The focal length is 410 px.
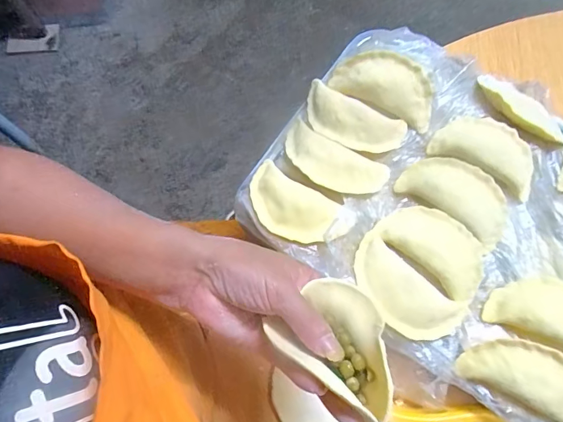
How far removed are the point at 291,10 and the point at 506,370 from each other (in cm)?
140.8

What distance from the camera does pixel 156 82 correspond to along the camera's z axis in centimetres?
135.2

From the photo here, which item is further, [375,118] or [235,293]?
[375,118]

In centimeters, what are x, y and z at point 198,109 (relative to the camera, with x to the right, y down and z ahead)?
(-26.9, -32.9, 132.5)

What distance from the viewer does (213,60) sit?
1.383 metres

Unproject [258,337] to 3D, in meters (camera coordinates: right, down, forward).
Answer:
(-0.016, 0.087, 0.284)

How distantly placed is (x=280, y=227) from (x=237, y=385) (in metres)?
0.156

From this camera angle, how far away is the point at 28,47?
1.406m

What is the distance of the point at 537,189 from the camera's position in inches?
15.84

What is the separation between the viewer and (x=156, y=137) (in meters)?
1.283

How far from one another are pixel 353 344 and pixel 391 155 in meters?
0.223

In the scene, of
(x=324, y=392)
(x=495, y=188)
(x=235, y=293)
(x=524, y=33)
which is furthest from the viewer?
(x=524, y=33)

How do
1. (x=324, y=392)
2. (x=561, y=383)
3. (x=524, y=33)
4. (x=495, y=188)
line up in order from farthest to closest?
1. (x=524, y=33)
2. (x=495, y=188)
3. (x=561, y=383)
4. (x=324, y=392)

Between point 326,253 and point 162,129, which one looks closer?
point 326,253

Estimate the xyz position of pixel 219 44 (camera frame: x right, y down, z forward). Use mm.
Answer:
(-212, -574, 1413)

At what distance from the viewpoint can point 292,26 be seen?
4.757 feet

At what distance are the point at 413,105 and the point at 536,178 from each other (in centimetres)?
14.1

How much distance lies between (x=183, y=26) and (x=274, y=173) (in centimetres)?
122.1

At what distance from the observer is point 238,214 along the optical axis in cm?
40.8

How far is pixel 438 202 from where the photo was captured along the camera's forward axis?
15.53 inches

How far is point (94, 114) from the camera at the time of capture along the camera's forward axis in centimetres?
129.1

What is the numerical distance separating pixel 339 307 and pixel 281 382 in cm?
14.7

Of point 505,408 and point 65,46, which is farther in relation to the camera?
point 65,46
